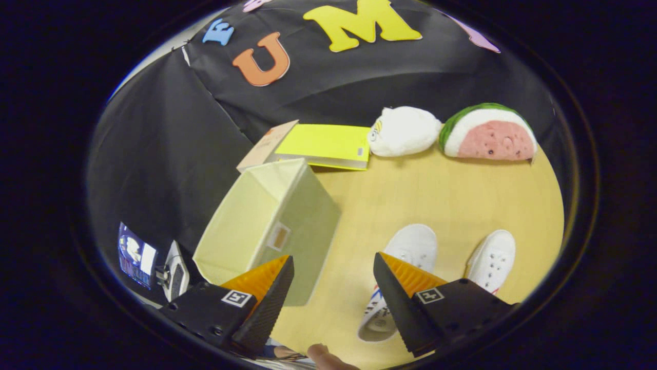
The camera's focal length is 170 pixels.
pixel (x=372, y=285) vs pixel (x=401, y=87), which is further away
pixel (x=401, y=87)
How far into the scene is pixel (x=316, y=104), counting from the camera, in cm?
60.7 cm
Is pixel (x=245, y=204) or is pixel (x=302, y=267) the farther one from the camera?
pixel (x=245, y=204)
